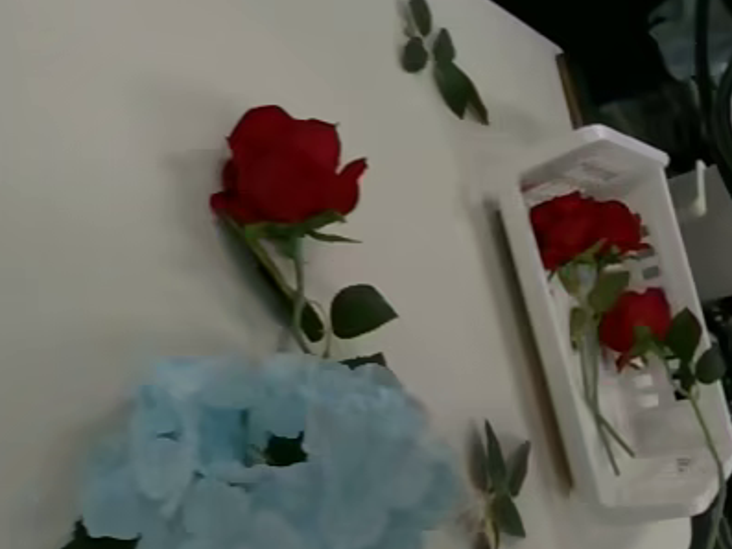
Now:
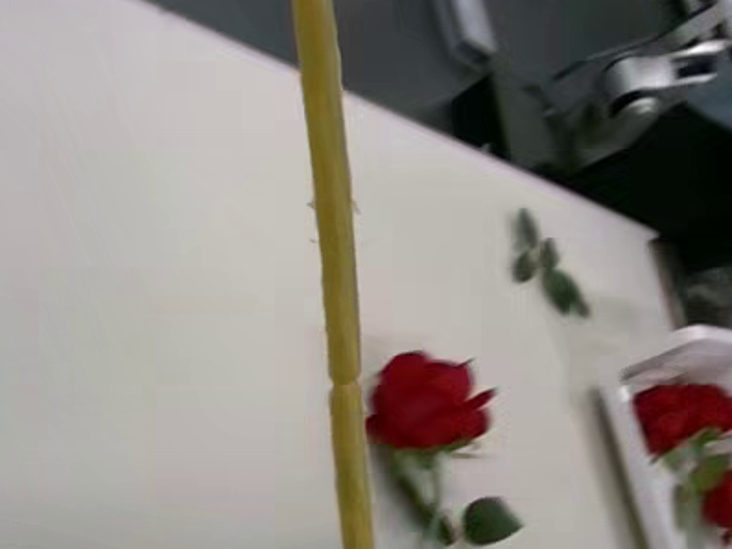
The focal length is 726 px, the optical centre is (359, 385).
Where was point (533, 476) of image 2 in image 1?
[420, 282]
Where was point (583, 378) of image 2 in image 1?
[479, 187]
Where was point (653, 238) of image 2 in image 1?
[560, 54]
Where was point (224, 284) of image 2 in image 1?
[17, 4]
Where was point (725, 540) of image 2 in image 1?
[619, 365]
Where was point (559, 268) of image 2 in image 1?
[454, 63]
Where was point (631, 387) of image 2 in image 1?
[530, 199]
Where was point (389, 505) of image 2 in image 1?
[247, 294]
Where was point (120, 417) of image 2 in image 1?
out of view
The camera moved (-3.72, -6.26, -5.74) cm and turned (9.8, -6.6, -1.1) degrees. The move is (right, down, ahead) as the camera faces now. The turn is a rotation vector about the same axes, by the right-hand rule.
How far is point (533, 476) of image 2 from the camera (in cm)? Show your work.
In image 1: (420, 282)
Lens distortion: small
Corrected for the turn = (420, 282) rotated by (-9.8, 6.6, 1.1) degrees = (505, 408)
Parallax in y = 408 − 476 = -68 px
Pixels from centre = 408 − 385 = 23 px
Depth = (focal length × move down − pixels from centre × move ahead) ÷ parallax = (726 × (-6.26) − 23 × (-5.74)) ÷ (-68) = (-4544.76 − (-132.02)) ÷ (-68) = -4412.74 ÷ (-68) = 64.9 cm
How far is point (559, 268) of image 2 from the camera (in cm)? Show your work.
In image 1: (454, 63)
Lens distortion: small
Corrected for the turn = (454, 63) rotated by (-9.8, 6.6, 1.1) degrees = (538, 200)
Parallax in y = 200 − 268 = -68 px
Pixels from centre = 200 − 385 = -185 px
Depth = (focal length × move down − pixels from centre × move ahead) ÷ parallax = (726 × (-6.26) − (-185) × (-5.74)) ÷ (-68) = (-4544.76 − 1061.9) ÷ (-68) = -5606.66 ÷ (-68) = 82.5 cm
